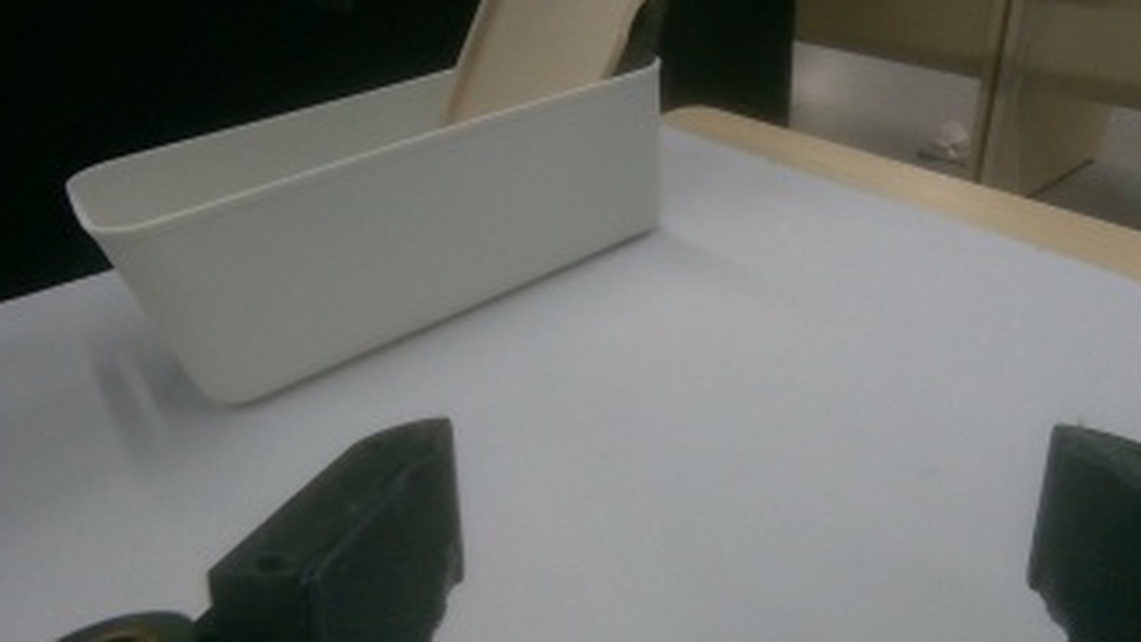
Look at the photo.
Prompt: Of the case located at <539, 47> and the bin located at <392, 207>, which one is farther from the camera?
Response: The case lies farther out.

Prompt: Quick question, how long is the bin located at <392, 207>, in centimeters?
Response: I make the bin located at <392, 207> about 25.9 cm.

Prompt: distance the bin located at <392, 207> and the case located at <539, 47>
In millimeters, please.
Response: Roughly 160 mm in a straight line.

